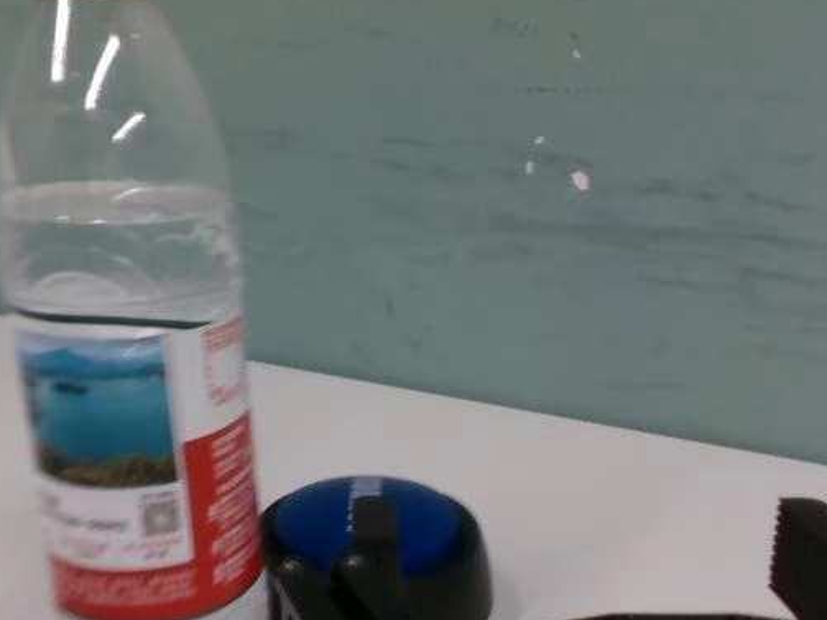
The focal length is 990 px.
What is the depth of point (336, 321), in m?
0.585
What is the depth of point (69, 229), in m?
0.245
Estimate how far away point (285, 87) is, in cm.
55.7
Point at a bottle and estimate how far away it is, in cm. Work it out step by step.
Pixel: (112, 203)
Endpoints: (17, 349), (242, 334)
Apparent span = √((242 − 17)² + (349 − 334)²) = 225 px
Real span ≈ 5.9 cm
Distance from the camera = focal length × real span ÷ apparent span = 990 × 5.9 ÷ 225 = 26.0 cm
